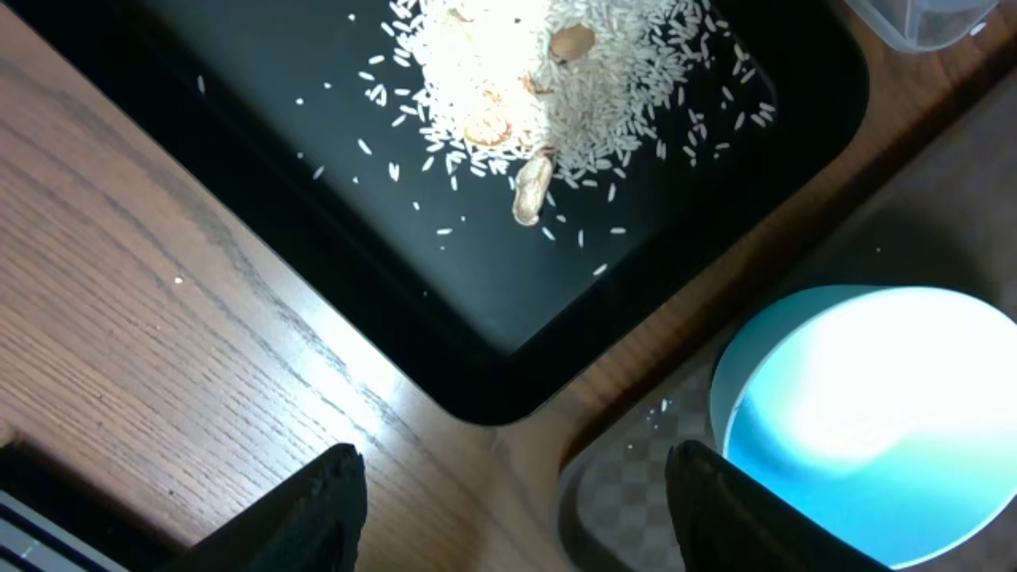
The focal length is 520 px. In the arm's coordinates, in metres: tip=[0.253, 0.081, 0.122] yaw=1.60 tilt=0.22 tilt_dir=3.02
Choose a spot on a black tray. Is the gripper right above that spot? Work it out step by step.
Black tray: pixel (488, 312)
Where the gripper would land: (500, 292)
Gap right in the picture ≈ -0.005 m
Gap up in the picture ≈ -0.009 m
Picture right, in the arm's axes = (cos(yaw), sin(yaw)) = (cos(1.60), sin(1.60)) = (-0.029, 1.000)
Picture up, in the arm's axes = (-sin(yaw), cos(yaw)) = (-1.000, -0.029)
Move = gap right * picture right + gap up * picture up = -0.005 * (-0.029, 1.000) + (-0.009) * (-1.000, -0.029) = (0.009, -0.005) m
New position = tip + move = (0.253, 0.081) + (0.009, -0.005) = (0.262, 0.076) m
Length of the move = sqrt(0.009^2 + (-0.005)^2) = 0.010 m
Lined up (within 0.02 m)? 0.010 < 0.02, so yes
